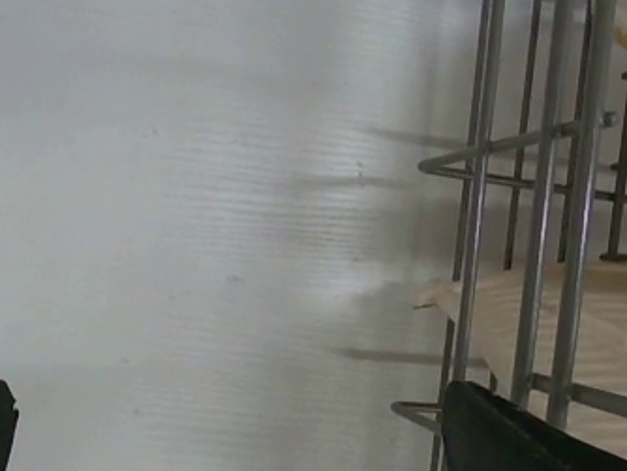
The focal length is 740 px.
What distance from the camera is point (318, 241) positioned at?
35.8 cm

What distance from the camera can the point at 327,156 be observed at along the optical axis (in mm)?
360

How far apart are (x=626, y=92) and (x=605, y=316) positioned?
0.467 ft

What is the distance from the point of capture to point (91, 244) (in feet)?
1.061

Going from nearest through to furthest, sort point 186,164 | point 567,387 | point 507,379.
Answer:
point 567,387 < point 507,379 < point 186,164

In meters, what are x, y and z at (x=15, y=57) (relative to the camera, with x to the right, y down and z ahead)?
(-0.128, -0.076, 0.316)

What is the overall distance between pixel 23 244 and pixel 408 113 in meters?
0.194

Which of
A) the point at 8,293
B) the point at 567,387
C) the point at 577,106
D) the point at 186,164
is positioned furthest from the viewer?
the point at 577,106

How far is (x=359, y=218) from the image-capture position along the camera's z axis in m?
0.365

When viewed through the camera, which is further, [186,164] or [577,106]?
[577,106]

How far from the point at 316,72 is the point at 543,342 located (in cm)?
16.5

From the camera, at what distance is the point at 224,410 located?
34.0 cm

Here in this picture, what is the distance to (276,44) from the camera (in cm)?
35.4

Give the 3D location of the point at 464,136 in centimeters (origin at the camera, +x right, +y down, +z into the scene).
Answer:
(7.6, -4.9, 38.4)

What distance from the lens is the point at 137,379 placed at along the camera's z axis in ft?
1.076

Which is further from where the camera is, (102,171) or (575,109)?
(575,109)

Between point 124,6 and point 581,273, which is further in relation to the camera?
point 124,6

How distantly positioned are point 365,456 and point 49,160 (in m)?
0.206

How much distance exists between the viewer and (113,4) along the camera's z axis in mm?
330

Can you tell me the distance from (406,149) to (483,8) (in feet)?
0.262

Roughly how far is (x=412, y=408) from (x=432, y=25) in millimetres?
190

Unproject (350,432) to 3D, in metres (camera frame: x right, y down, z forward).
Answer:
(0.018, 0.098, 0.360)

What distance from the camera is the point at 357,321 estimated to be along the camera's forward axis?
363mm
